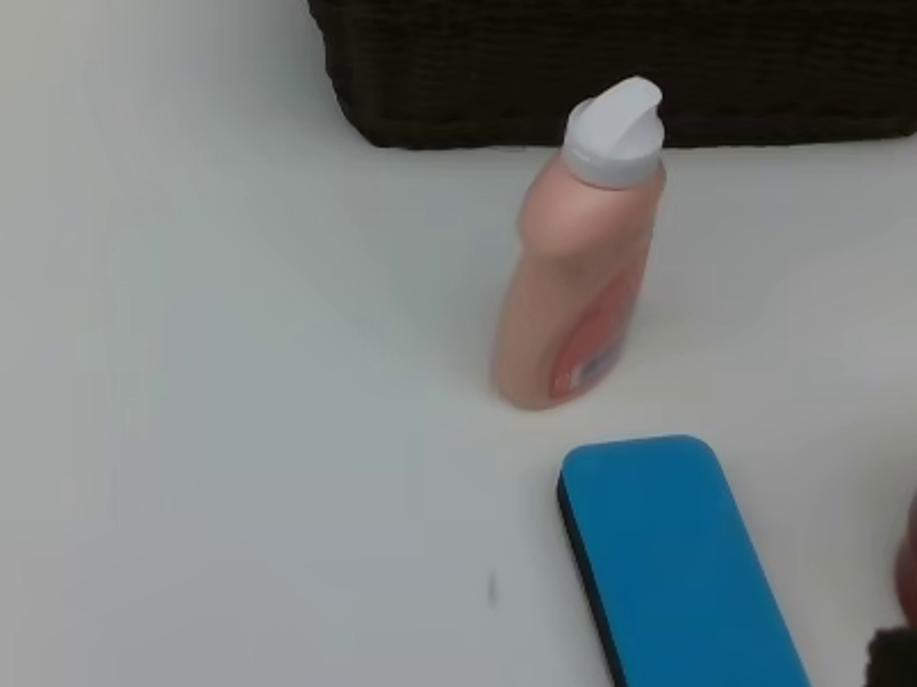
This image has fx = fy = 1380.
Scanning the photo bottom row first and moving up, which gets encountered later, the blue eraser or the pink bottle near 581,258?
The pink bottle
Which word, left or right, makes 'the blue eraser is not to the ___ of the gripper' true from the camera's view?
Left
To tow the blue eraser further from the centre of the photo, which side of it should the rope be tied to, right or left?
Right
